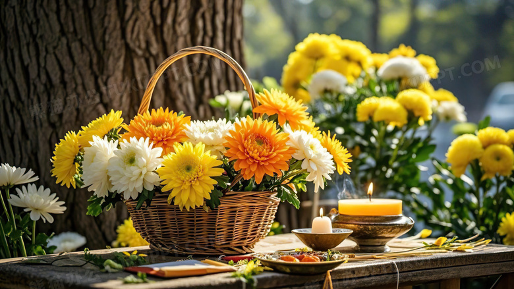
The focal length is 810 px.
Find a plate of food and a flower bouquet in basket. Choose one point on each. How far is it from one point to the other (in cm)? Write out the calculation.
Plate of food: at (302, 261), depth ≈ 115.4 cm
Flower bouquet in basket: at (199, 168), depth ≈ 120.0 cm
Gap in the image plane ≈ 20.0 cm
Depth gap = 120.0 - 115.4 = 4.6 cm
Distance = sqrt(gap in the image plane^2 + depth gap^2) = sqrt(20.0^2 + 4.6^2) = 20.5 cm
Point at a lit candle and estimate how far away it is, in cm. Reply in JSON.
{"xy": [370, 206], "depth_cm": 135.7}
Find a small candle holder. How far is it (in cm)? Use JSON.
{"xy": [371, 230], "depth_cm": 134.2}
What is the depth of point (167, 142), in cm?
129.5
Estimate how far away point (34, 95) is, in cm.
180.8
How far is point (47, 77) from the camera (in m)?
1.808
